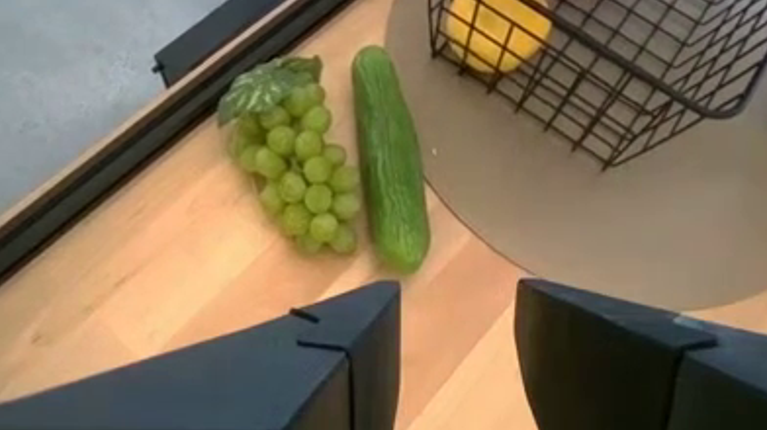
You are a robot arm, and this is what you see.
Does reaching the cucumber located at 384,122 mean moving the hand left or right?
left
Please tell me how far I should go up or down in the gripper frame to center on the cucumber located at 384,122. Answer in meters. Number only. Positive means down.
0.035
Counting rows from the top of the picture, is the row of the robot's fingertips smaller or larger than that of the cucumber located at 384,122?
larger
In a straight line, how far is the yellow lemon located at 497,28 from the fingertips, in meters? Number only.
0.365
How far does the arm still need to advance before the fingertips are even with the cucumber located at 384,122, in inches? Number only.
12.8
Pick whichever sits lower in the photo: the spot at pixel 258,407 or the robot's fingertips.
the spot at pixel 258,407
